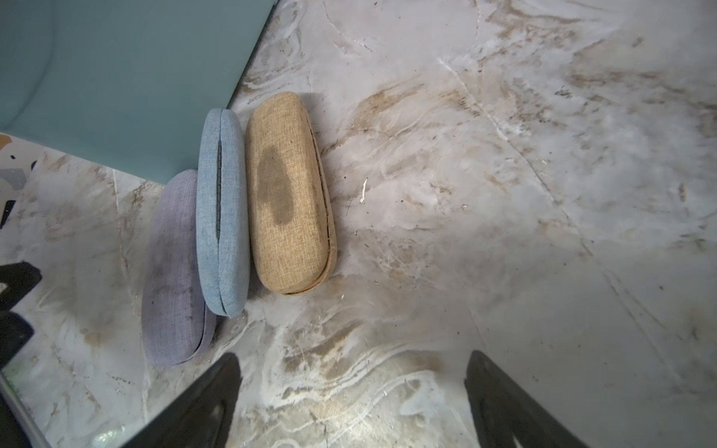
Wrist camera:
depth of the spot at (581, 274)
~13.8 cm
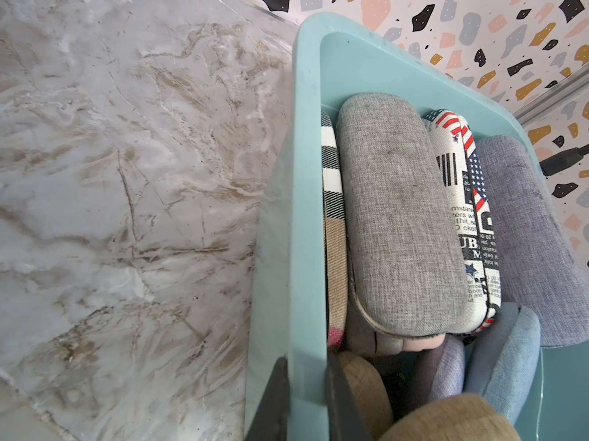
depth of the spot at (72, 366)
~18.7 cm
